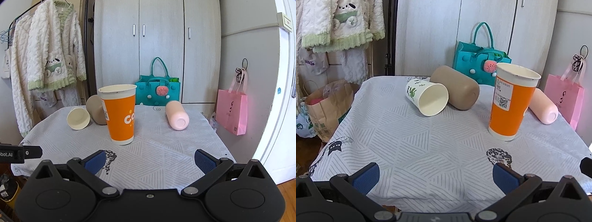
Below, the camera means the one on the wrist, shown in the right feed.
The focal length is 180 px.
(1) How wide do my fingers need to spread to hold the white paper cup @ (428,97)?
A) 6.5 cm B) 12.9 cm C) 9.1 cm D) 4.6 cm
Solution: A
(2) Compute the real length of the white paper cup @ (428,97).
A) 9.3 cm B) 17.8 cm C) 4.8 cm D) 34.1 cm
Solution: A
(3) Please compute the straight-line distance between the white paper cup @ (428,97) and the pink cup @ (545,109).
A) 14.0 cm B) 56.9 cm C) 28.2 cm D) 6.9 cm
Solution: C
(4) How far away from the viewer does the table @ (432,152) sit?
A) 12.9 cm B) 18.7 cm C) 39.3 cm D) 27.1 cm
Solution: D
